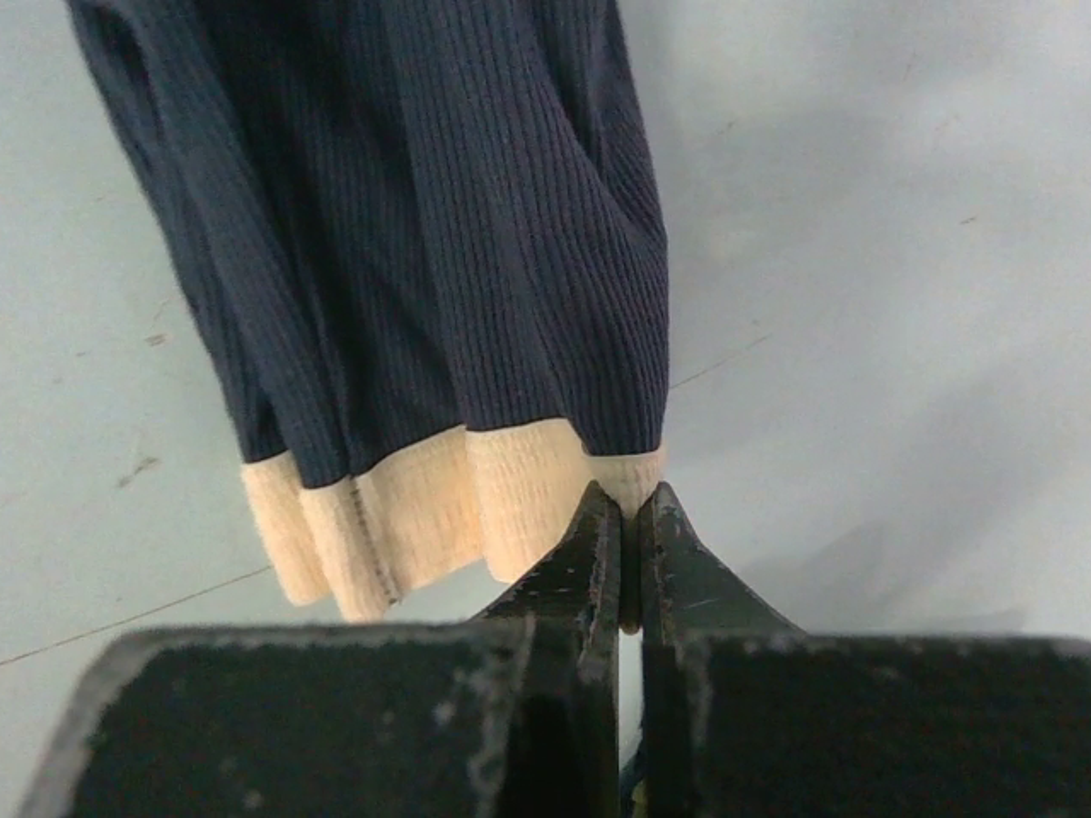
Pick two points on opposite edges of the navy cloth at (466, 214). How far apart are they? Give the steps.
Physical size: about 9.8 cm
Endpoints: (169, 246), (656, 195)
Apparent size = sqrt((656 - 169)^2 + (246 - 195)^2) = 490 px
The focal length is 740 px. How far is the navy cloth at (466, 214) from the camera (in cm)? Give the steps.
Depth = focal length * physical size / apparent size = 740 * 9.8 / 490 = 14.8 cm
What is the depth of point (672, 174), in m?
0.203
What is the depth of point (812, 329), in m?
0.248
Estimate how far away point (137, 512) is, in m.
0.146
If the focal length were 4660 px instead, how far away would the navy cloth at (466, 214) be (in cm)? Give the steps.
Depth = focal length * physical size / apparent size = 4660 * 9.8 / 490 = 93.2 cm
